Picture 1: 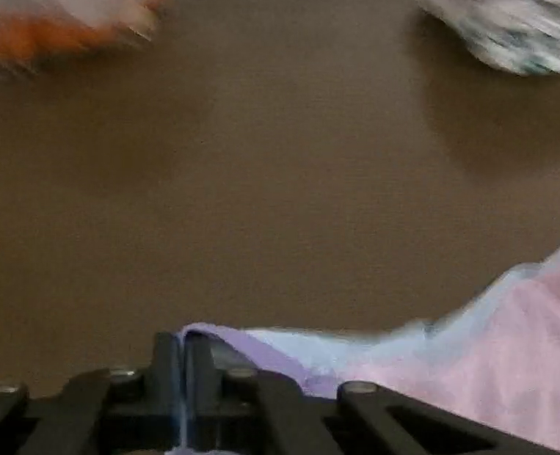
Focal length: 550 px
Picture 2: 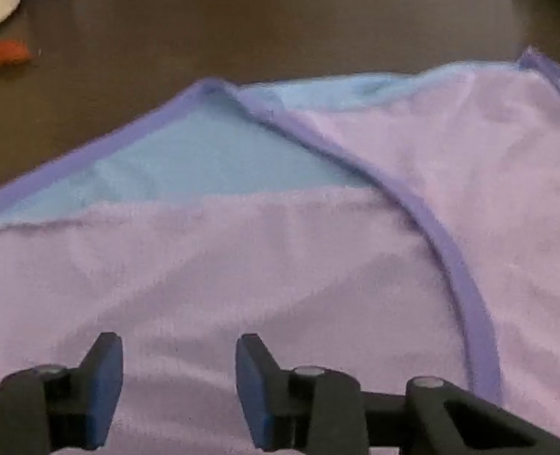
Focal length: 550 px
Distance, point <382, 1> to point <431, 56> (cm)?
8.4 cm.
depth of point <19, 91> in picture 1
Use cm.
41.1 cm.
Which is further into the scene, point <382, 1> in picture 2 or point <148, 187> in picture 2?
Point <382, 1> in picture 2.
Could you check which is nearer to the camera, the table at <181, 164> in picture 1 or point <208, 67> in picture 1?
The table at <181, 164> in picture 1.
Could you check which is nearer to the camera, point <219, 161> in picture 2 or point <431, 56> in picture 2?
Point <219, 161> in picture 2.
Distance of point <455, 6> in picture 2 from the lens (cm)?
38.1 cm.
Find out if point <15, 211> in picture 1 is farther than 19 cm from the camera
Yes.
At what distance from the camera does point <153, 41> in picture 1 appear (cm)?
44.4 cm.
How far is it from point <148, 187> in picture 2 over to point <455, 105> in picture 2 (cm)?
16.6 cm.
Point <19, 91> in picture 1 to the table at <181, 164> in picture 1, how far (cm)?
20.2 cm.
